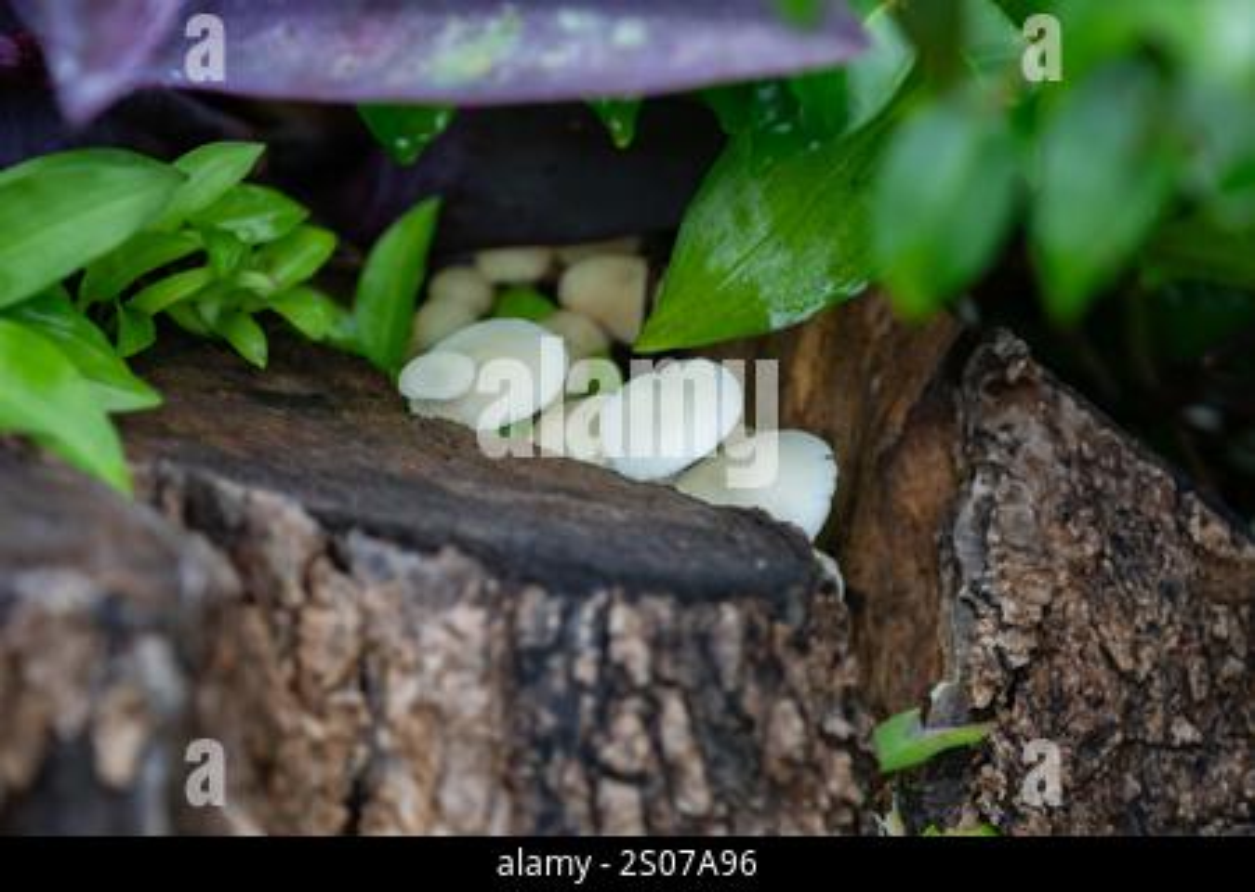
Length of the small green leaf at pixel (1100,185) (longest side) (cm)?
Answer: 5.2 cm
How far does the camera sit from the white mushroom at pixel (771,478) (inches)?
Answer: 30.7 in
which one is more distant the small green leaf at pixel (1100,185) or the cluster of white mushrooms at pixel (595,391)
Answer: the cluster of white mushrooms
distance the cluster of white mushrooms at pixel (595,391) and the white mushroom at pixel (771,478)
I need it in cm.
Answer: 7.4 cm
